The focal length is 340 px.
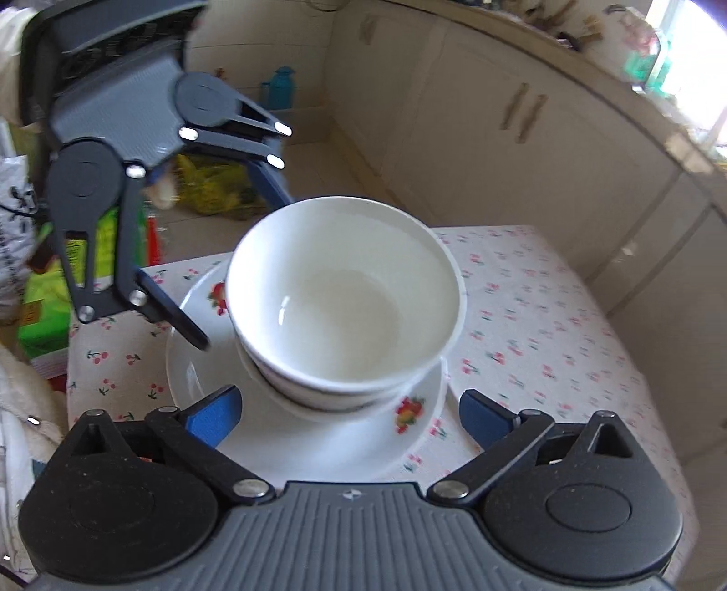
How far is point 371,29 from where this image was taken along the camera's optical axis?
3.407 ft

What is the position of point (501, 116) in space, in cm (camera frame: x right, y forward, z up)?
(33.8, 69.5, 43.8)

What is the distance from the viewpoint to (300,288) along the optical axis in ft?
0.602

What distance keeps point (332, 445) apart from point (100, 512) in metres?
0.177

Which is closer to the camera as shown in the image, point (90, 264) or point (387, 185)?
point (90, 264)

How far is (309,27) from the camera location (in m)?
1.232

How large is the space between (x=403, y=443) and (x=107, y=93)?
0.251m

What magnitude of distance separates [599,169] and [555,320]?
412 millimetres

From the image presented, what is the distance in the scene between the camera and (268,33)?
1186 mm

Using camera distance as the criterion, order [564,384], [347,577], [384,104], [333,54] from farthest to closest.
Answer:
[333,54] > [384,104] > [564,384] > [347,577]

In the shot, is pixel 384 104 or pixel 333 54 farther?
pixel 333 54

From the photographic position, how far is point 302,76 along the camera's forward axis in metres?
1.437

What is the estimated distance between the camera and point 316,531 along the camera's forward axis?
4.1 centimetres

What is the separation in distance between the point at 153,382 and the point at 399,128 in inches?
43.95

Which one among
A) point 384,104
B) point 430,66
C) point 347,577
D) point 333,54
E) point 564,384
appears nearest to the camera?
point 347,577

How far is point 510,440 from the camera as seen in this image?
0.073 metres

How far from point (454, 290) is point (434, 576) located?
0.448ft

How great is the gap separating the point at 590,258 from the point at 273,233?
0.665 m

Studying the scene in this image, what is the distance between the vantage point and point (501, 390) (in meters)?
0.268

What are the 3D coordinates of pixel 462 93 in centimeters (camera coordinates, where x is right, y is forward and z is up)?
(27.2, 78.1, 55.4)

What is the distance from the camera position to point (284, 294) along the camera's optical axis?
0.177 meters

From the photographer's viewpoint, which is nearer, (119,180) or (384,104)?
(119,180)

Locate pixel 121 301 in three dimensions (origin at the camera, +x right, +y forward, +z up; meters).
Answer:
(-0.110, 0.125, -0.001)
